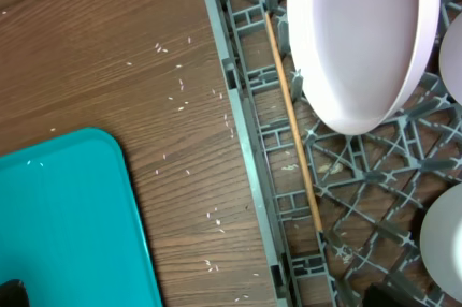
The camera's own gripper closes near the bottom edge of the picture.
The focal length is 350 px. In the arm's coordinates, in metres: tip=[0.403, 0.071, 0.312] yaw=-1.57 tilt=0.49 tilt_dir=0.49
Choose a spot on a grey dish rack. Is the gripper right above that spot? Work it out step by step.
Grey dish rack: pixel (383, 170)
Going straight down, the gripper lands at: (257, 213)
Error right in the image ≈ 0.123 m
Error up in the image ≈ 0.040 m
Image right, in the arm's axes = (cos(yaw), sin(yaw)) = (cos(-1.57), sin(-1.57)) = (0.001, -1.000)
Image up, in the arm's axes = (-sin(yaw), cos(yaw)) = (1.000, 0.001)
Move = error right × image right + error up × image up = 0.123 × (0.001, -1.000) + 0.040 × (1.000, 0.001) = (0.040, -0.123) m
Goal = tip + move = (0.403, 0.071) + (0.040, -0.123) = (0.443, -0.052) m
Length of the move = √(0.040² + (-0.123)²) = 0.129 m
Lined up (within 0.02 m)? 0.129 ≥ 0.02, so no
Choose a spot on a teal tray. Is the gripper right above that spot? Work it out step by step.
Teal tray: pixel (45, 227)
Going straight down, the gripper lands at: (257, 213)
Error right in the image ≈ -0.296 m
Error up in the image ≈ -0.040 m
Image right, in the arm's axes = (cos(yaw), sin(yaw)) = (cos(-1.57), sin(-1.57)) = (0.001, -1.000)
Image up, in the arm's axes = (-sin(yaw), cos(yaw)) = (1.000, 0.001)
Move = error right × image right + error up × image up = -0.296 × (0.001, -1.000) + (-0.040) × (1.000, 0.001) = (-0.040, 0.296) m
Goal = tip + move = (0.403, 0.071) + (-0.040, 0.296) = (0.363, 0.367) m
Length of the move = √((-0.040)² + 0.296²) = 0.299 m
Lined up (within 0.02 m)? 0.299 ≥ 0.02, so no
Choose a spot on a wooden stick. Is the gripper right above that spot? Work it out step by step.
Wooden stick: pixel (268, 19)
Going straight down, the gripper lands at: (257, 213)
Error right in the image ≈ 0.005 m
Error up in the image ≈ 0.204 m
Image right, in the arm's axes = (cos(yaw), sin(yaw)) = (cos(-1.57), sin(-1.57)) = (0.001, -1.000)
Image up, in the arm's axes = (-sin(yaw), cos(yaw)) = (1.000, 0.001)
Move = error right × image right + error up × image up = 0.005 × (0.001, -1.000) + 0.204 × (1.000, 0.001) = (0.204, -0.005) m
Goal = tip + move = (0.403, 0.071) + (0.204, -0.005) = (0.607, 0.066) m
Length of the move = √(0.204² + (-0.005)²) = 0.204 m
Lined up (within 0.02 m)? 0.204 ≥ 0.02, so no
